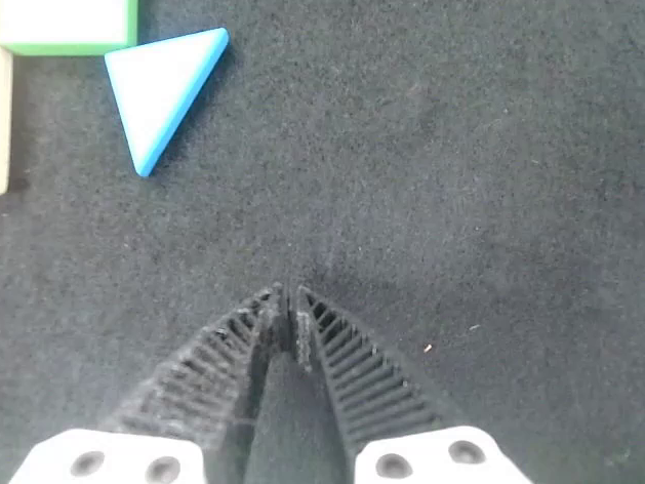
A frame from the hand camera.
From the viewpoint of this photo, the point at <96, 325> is 13 cm away.
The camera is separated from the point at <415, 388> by 9 cm.
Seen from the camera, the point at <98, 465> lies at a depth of 7 cm.
